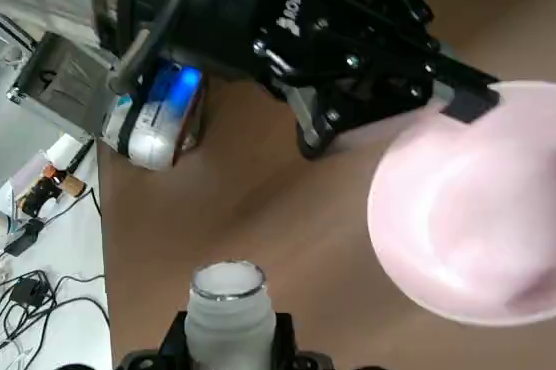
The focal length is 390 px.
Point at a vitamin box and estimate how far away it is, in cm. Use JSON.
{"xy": [228, 356], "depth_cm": 12.4}
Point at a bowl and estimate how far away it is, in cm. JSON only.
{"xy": [479, 225], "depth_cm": 28.5}
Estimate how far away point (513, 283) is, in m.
0.251
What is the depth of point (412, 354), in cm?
37.5
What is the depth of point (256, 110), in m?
0.726
